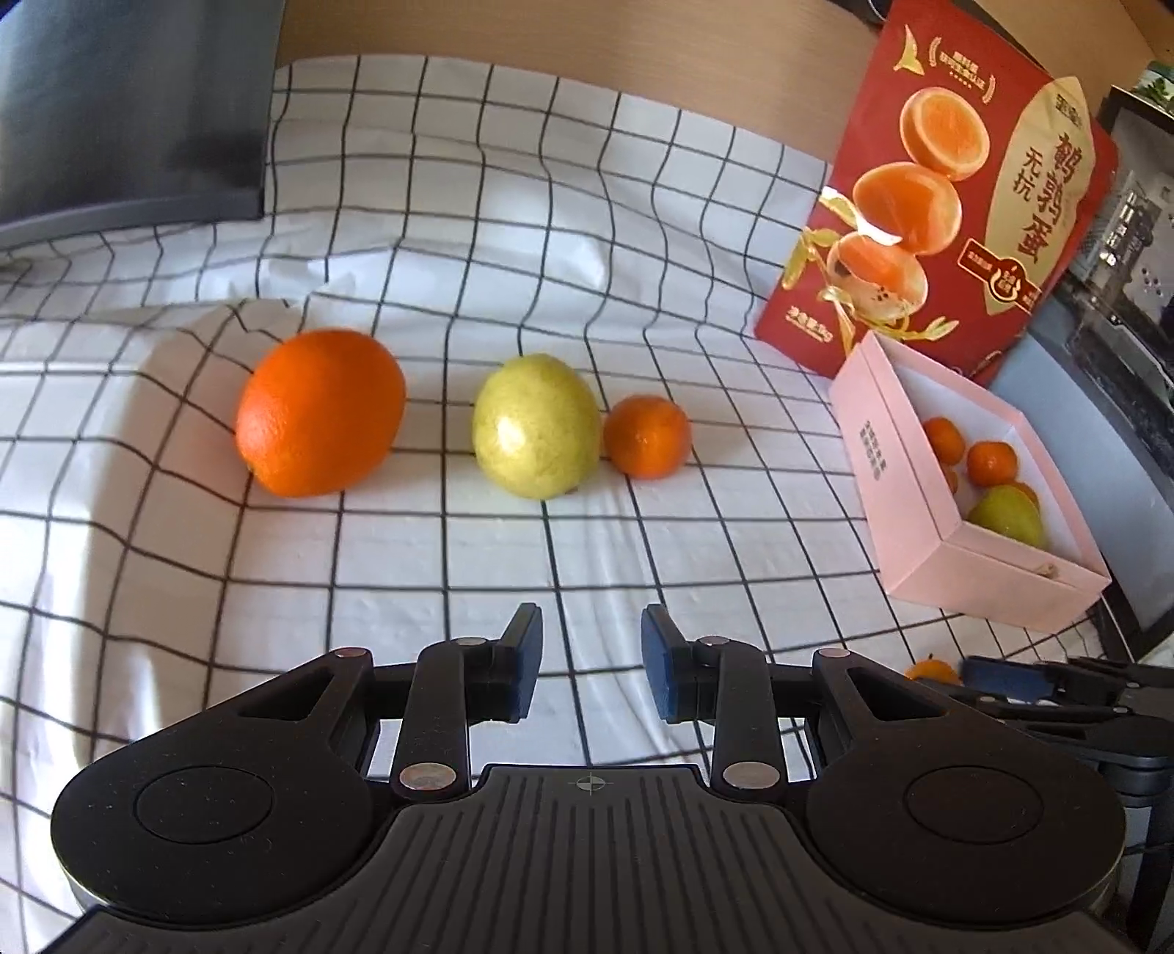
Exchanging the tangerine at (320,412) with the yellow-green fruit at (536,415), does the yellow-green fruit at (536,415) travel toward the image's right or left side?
left
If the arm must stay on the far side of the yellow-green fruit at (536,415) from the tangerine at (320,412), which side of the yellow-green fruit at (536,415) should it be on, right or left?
right
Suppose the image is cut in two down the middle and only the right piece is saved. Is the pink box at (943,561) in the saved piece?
yes
